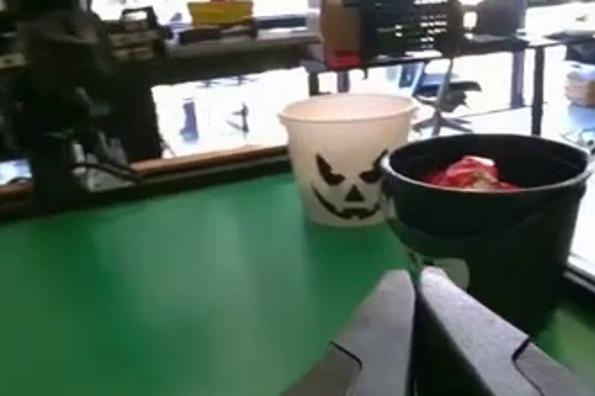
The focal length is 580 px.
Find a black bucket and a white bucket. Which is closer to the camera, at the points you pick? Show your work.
Black bucket: at (492, 236), depth ≈ 35.8 cm
White bucket: at (346, 129), depth ≈ 55.9 cm
Depths: 35.8 < 55.9
Closer to the camera: black bucket
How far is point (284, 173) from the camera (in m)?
0.790
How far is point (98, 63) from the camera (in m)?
0.493
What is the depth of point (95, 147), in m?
0.737
